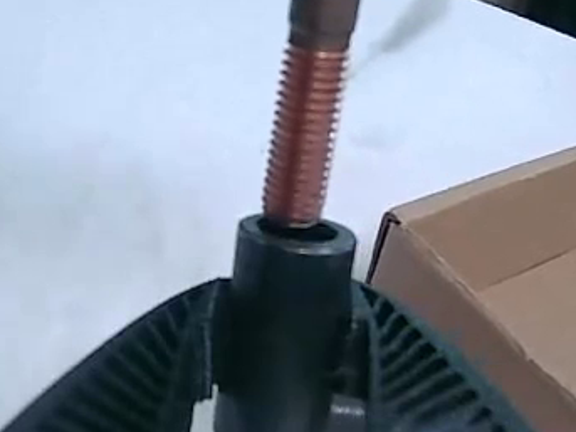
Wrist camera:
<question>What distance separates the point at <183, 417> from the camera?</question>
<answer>0.105 m or so.</answer>
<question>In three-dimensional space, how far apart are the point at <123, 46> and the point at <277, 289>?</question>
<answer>0.295 m</answer>
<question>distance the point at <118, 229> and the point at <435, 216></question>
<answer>~0.117 m</answer>
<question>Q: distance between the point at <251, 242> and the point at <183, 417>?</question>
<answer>Roughly 0.026 m.</answer>
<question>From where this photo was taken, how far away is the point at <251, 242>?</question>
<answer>I'd estimate 0.114 m.</answer>
